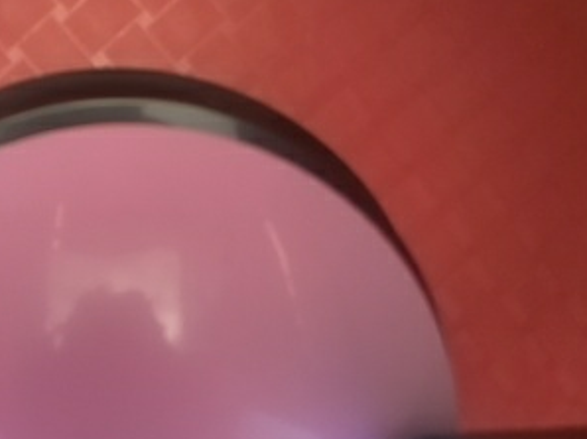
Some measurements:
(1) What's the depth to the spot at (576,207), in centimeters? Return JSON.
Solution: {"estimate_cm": 11.3}
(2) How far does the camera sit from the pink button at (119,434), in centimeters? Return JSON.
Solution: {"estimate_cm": 6.2}
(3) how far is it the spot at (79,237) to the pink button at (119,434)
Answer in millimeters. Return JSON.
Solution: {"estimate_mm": 20}
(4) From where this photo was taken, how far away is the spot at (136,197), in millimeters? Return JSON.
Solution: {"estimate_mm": 61}
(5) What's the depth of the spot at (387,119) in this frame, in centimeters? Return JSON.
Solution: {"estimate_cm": 10.3}
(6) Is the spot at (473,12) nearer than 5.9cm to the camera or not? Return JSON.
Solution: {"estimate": false}
